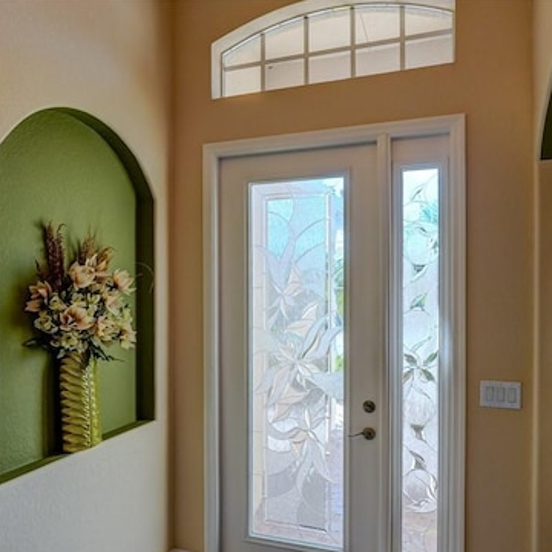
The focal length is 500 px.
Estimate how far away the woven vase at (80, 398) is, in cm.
202.7
